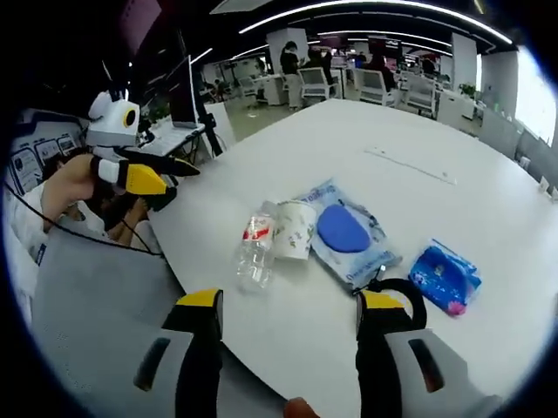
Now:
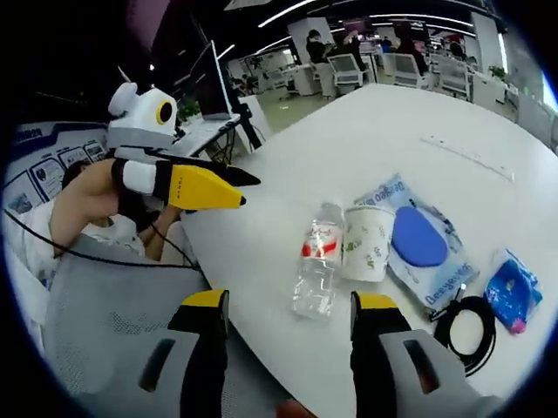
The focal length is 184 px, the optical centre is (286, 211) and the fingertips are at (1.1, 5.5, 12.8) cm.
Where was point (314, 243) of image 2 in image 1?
[251, 229]
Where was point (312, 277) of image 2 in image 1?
[250, 255]
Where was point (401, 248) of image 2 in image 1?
[326, 237]
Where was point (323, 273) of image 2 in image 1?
[257, 252]
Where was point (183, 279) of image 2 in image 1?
[151, 263]
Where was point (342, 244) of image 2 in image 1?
[273, 230]
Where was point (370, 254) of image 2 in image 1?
[292, 236]
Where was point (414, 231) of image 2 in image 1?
[340, 224]
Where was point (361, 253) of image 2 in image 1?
[285, 236]
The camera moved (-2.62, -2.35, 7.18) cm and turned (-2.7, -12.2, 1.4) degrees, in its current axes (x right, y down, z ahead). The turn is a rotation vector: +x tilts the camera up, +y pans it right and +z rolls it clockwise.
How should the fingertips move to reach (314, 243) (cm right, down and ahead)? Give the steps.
Same point in image 1: (251, 229)
Lens distortion: small
With the camera's turn undone = (251, 229) rotated by (2.7, 12.2, -1.4) degrees = (291, 220)
Shift in x = 291 − 314 = -23 px
Pixels from centre = 291 − 286 = 5 px
Depth = (focal length × move right − pixels from centre × move ahead) ÷ shift = (184 × (-2.62) − 5 × 7.18) ÷ (-23) = (-482.08 − 35.9) ÷ (-23) = -517.98 ÷ (-23) = 22.5 cm
Right of the camera = (x − centre x) × depth ÷ focal length = (314 − 286) × 22.5 ÷ 184 = 3.4 cm
Down from the camera = (y − centre y) × depth ÷ focal length = (243 − 211) × 22.5 ÷ 184 = 3.9 cm
Offset = (right, down, depth) − fingertips = (3.4, 3.9, 22.5) − (1.1, 5.5, 12.8) = (2.3, -1.6, 9.7) cm
Between the fingers? no
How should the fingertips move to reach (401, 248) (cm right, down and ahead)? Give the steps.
Same point in image 1: (326, 237)
Lens distortion: too large to triangulate
Estimated depth ≈ 21.2 cm
Right of the camera ≈ 15.6 cm
Down from the camera ≈ 5.0 cm
Offset = (right, down, depth) − fingertips = (15.6, 5.0, 21.2) − (1.1, 5.5, 12.8) = (14.5, -0.5, 8.4) cm
Between the fingers? no
